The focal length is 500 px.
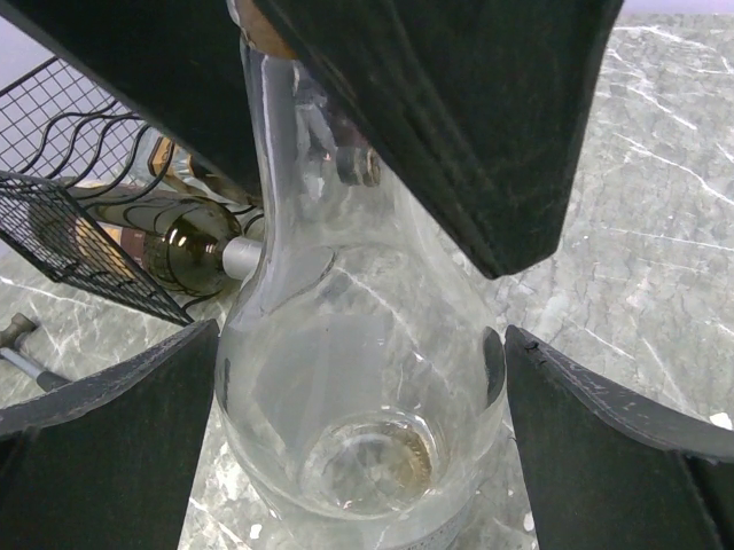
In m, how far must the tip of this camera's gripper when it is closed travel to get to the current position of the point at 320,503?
0.049

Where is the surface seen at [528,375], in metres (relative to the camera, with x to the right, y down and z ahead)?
(0.040, 0.025, 0.122)

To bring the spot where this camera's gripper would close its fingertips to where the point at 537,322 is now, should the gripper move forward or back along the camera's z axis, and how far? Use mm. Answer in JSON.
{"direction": "forward", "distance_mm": 150}

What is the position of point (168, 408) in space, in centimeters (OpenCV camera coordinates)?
(-4.3, 2.9, 10.8)

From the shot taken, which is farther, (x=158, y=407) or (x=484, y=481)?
(x=484, y=481)

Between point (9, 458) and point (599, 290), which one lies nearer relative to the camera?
point (9, 458)

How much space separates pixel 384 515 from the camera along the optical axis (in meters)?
0.121

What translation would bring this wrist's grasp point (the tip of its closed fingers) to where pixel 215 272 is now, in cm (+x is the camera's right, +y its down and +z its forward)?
(-10.3, -2.0, 19.4)

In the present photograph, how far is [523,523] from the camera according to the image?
0.230 meters

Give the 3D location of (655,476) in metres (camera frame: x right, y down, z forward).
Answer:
(0.039, 0.027, 0.065)

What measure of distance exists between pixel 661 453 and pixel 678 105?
426 mm

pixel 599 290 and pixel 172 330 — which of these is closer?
pixel 599 290

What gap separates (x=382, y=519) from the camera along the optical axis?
12.1 centimetres

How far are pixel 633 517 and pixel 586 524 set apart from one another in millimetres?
19

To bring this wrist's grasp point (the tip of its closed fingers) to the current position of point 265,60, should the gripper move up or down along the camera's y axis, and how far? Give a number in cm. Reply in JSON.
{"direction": "up", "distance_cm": 5.3}

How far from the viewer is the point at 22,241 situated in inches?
17.30

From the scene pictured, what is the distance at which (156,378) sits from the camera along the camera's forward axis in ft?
0.339

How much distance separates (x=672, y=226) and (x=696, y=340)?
8.9cm

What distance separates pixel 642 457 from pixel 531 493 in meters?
0.058

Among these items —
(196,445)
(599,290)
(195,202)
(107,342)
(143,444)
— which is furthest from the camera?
(107,342)

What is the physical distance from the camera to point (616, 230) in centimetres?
32.7

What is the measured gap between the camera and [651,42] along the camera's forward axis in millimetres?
465

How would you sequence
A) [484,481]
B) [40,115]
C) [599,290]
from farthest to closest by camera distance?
[40,115] > [599,290] > [484,481]

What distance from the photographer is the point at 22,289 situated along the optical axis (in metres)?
0.482

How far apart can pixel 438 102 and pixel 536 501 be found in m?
0.104

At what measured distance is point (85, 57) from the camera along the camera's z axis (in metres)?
0.090

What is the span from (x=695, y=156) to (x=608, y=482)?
1.181 feet
